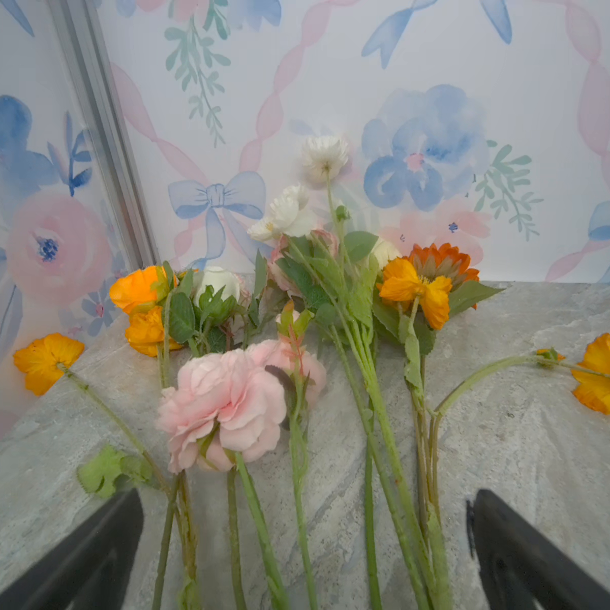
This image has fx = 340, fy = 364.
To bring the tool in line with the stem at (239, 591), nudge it left.
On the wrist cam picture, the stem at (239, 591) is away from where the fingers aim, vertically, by 119mm down.
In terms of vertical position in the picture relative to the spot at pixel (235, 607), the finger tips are further up.
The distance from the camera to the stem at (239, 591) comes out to 182mm.
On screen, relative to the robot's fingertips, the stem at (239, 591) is lower.
